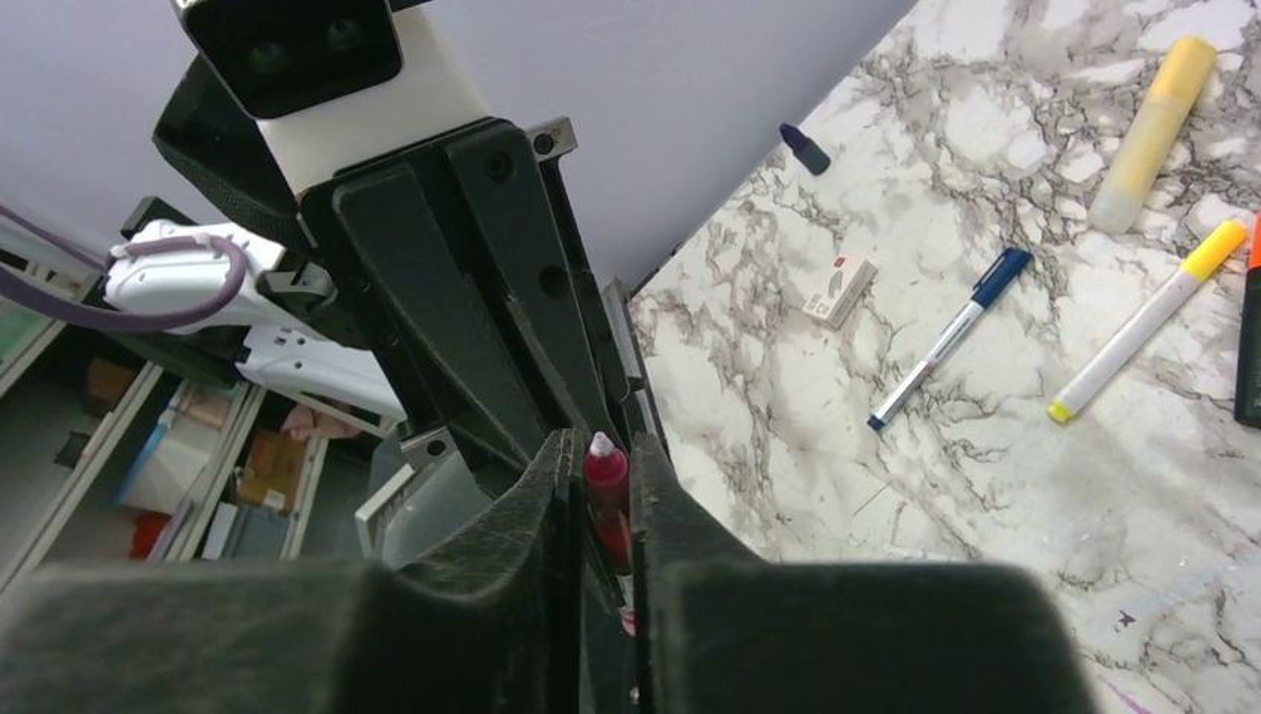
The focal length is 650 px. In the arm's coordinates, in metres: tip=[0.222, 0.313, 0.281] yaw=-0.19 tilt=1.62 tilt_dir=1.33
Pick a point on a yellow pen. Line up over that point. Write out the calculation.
Yellow pen: pixel (1179, 81)
Going straight down, the gripper lands at: (1063, 692)
Gap right in the picture ≈ 0.192 m
Gap up in the picture ≈ 0.265 m
Picture right, in the arm's axes = (cos(yaw), sin(yaw)) = (cos(-0.19), sin(-0.19)) = (0.982, -0.189)
Picture up, in the arm's axes = (-sin(yaw), cos(yaw)) = (0.189, 0.982)
Move = gap right · picture right + gap up · picture up = 0.192 · (0.982, -0.189) + 0.265 · (0.189, 0.982) = (0.239, 0.224) m
Target = tip + move = (0.222, 0.313) + (0.239, 0.224) = (0.461, 0.537) m
Length of the move = √(0.239² + 0.224²) = 0.328 m
Lined up before moving (within 0.02 m)? 0.328 ≥ 0.02, so no
